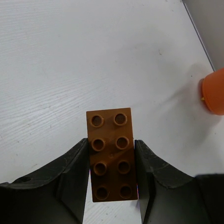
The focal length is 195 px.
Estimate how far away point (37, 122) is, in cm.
31.3
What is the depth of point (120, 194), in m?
0.136
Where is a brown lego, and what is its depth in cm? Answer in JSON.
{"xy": [110, 155], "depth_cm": 13.9}
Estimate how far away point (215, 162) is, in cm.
60.8
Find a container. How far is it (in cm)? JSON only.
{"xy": [217, 94], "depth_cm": 57.7}
